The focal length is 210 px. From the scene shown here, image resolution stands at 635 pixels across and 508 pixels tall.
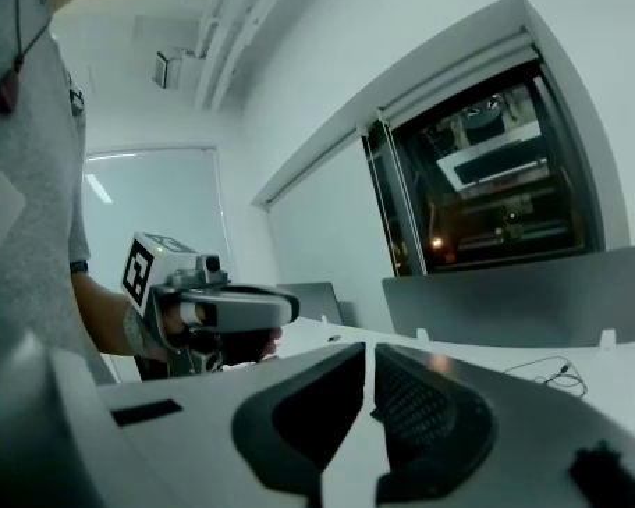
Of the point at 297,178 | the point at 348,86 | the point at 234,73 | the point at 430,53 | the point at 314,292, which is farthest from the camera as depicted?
the point at 234,73

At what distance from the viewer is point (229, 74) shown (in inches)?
56.67

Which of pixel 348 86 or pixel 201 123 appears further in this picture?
pixel 201 123

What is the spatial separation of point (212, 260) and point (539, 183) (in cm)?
99.7

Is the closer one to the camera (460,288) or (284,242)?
(460,288)

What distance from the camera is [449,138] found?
72.4cm

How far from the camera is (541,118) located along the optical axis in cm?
39.8

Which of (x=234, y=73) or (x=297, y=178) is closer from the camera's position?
(x=297, y=178)

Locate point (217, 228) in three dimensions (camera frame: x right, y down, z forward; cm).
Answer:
(-89.5, -21.2, 186.5)

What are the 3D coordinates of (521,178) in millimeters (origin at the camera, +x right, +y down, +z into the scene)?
(766, -287, 529)

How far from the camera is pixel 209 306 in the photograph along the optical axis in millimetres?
193

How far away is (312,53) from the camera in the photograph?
0.936m

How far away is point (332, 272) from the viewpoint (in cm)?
135.9

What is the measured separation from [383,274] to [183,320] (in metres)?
0.934

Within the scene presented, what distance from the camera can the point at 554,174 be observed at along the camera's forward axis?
1.373 ft

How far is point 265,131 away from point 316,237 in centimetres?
95.1

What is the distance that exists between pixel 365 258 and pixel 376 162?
1.667 feet

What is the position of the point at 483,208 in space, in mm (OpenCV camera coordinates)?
(684, -189, 681)

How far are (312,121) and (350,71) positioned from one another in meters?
0.333

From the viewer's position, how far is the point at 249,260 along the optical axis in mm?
1939

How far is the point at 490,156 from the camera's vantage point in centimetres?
60.5

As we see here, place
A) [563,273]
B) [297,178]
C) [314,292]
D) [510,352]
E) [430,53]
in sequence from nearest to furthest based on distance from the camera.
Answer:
1. [563,273]
2. [510,352]
3. [430,53]
4. [314,292]
5. [297,178]

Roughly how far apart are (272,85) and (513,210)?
1.798 meters
